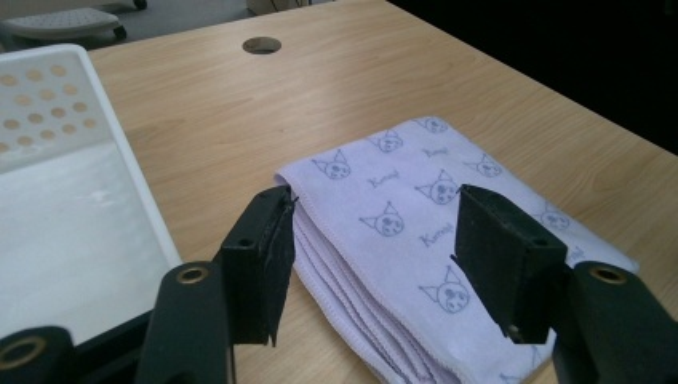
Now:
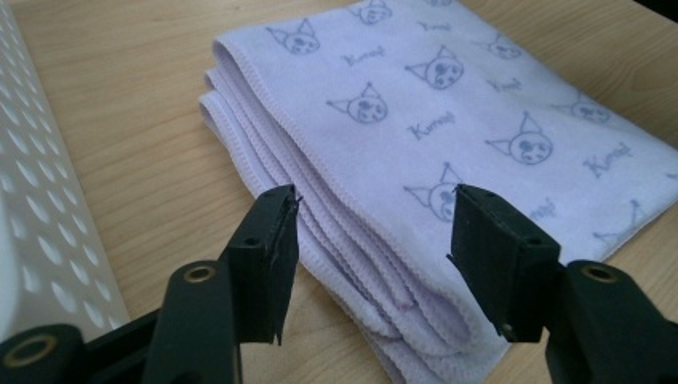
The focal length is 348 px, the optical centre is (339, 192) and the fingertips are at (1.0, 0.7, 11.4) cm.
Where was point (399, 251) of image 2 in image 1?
[418, 337]
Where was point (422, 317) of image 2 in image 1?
out of view
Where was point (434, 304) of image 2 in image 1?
[444, 377]
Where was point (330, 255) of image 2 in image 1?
[369, 339]
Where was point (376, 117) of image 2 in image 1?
[396, 230]
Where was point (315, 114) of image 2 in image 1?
[352, 229]
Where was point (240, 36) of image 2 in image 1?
[295, 169]
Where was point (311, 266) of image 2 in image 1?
[355, 347]
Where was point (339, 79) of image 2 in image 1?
[367, 199]
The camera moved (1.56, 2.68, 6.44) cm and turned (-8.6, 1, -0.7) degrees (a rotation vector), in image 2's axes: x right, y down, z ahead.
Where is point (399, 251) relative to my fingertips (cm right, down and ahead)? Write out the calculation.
Match in image 1: (418, 337)
Lens distortion: small, but the point shifts too little to triangulate reliably
Depth by eye ≈ 12.2 cm
Right of the camera = (x - centre x) * depth / focal length = (399 - 339) * 12.2 / 348 = 2.1 cm
Down from the camera = (y - centre y) * depth / focal length = (251 - 192) * 12.2 / 348 = 2.1 cm
From the fingertips = (right, down, depth) - fingertips = (2.1, 2.1, 12.2) - (1.0, 0.7, 11.4) = (1.1, 1.4, 0.8) cm
Is that point where the fingertips would close? maybe
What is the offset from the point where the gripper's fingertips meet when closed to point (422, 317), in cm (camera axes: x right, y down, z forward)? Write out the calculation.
Match in image 1: out of view, so can't triangulate
Depth by eye ≈ 12.2 cm
Right of the camera = (x - centre x) * depth / focal length = (422 - 339) * 12.2 / 348 = 2.9 cm
Down from the camera = (y - centre y) * depth / focal length = (317 - 192) * 12.2 / 348 = 4.4 cm
From the fingertips = (right, down, depth) - fingertips = (2.9, 4.4, 12.2) - (1.0, 0.7, 11.4) = (1.9, 3.7, 0.8) cm
Is that point where the fingertips would close? no
